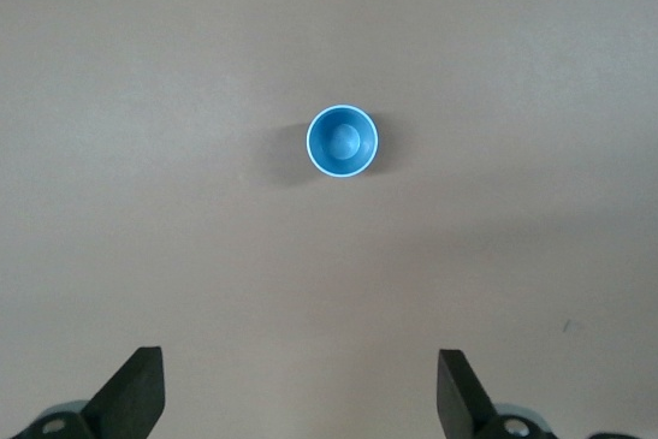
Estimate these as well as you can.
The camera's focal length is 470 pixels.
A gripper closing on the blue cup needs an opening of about nine centimetres.
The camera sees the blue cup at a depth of fifty-nine centimetres.
